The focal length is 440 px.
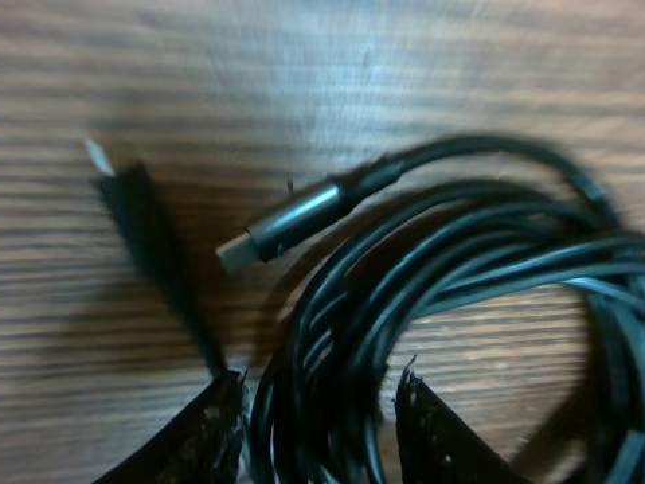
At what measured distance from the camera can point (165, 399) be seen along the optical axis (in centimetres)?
11.0

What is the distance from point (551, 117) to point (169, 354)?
116 mm

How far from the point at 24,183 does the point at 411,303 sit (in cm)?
9.3

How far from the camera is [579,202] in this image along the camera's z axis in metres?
0.119

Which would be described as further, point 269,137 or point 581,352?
point 581,352

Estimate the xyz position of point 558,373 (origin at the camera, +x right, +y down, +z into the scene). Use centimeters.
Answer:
(7.0, 3.9, 12.8)

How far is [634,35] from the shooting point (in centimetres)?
11.4

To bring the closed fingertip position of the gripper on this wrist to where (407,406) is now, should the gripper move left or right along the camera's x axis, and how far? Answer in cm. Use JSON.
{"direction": "right", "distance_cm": 1.7}

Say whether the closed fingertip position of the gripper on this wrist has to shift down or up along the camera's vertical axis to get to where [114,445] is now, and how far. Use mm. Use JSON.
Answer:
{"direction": "down", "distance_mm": 18}

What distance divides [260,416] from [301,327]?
25mm

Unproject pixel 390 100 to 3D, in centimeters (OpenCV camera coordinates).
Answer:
(1.7, -3.5, 10.7)

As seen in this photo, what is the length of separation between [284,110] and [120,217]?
0.045 meters

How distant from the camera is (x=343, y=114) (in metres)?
0.105

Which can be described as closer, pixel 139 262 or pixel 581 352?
pixel 139 262

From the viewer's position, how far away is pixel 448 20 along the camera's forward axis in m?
0.106

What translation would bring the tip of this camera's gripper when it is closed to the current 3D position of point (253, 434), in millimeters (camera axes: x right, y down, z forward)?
(-18, 14, 14)

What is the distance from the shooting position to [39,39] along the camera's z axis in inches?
3.66

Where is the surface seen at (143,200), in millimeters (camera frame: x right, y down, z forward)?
(-41, -9, 101)

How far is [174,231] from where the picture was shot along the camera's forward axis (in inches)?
4.08

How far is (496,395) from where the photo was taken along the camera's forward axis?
125 millimetres

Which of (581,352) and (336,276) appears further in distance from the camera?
(581,352)

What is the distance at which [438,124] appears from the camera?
0.109 meters

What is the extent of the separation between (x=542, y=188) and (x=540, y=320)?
0.038 meters

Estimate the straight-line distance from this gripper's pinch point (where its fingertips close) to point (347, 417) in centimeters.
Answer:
1.7
